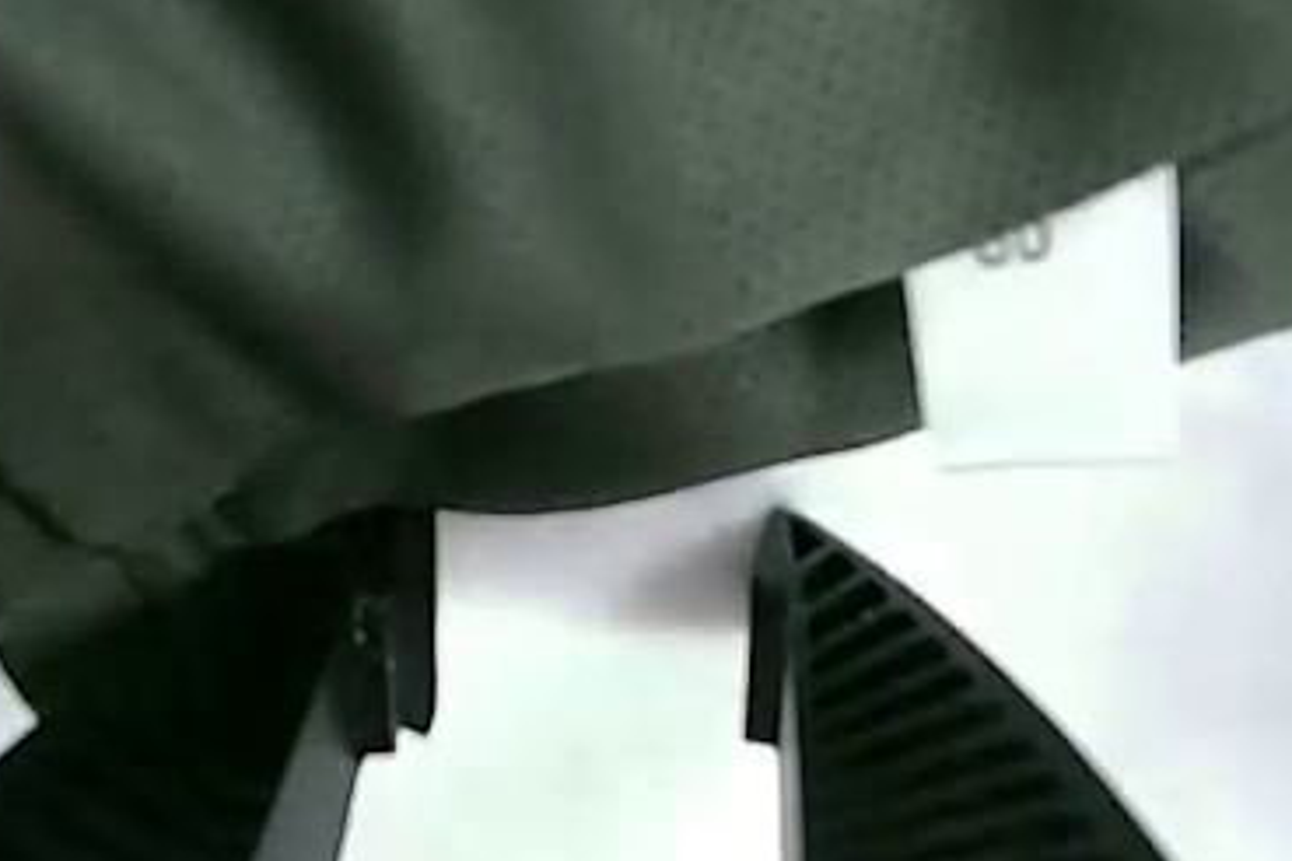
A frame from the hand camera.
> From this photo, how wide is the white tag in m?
0.018 metres
